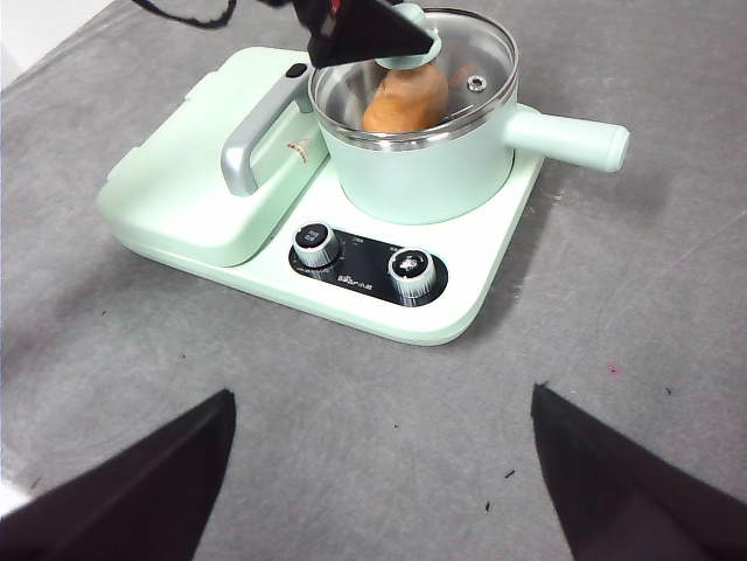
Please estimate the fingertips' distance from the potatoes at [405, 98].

0.311 metres.

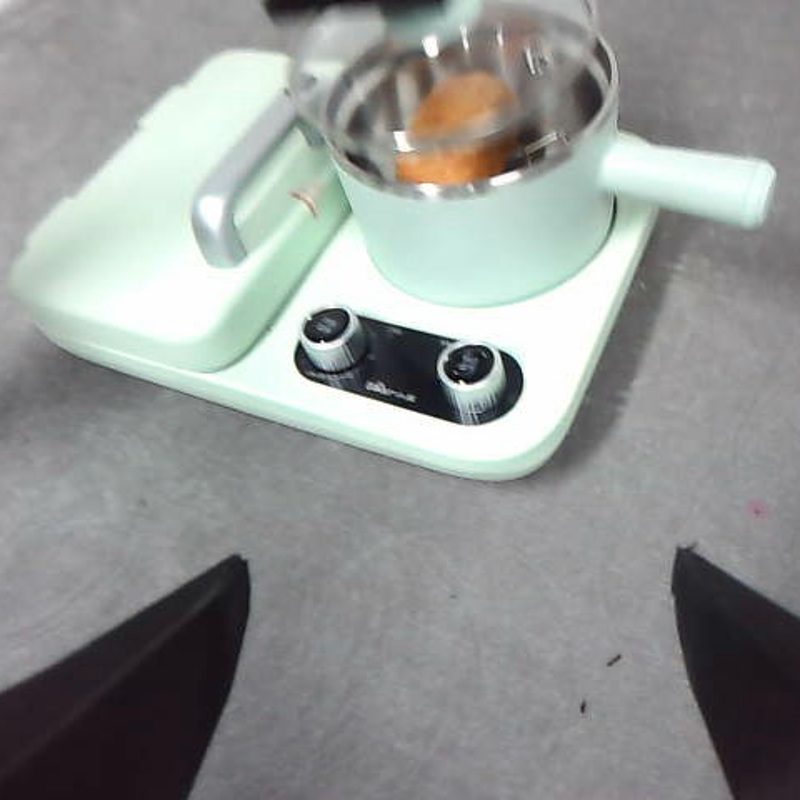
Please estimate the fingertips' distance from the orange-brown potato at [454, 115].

0.316 metres.

